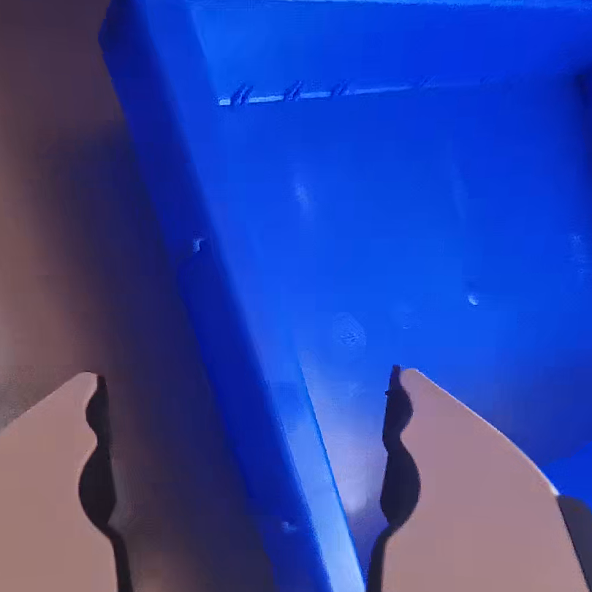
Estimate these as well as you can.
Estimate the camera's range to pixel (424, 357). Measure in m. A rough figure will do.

0.25 meters.

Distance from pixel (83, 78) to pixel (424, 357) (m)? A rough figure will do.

0.16 meters.

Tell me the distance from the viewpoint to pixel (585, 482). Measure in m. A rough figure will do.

0.26 meters.

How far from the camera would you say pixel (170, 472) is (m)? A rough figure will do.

0.18 meters.

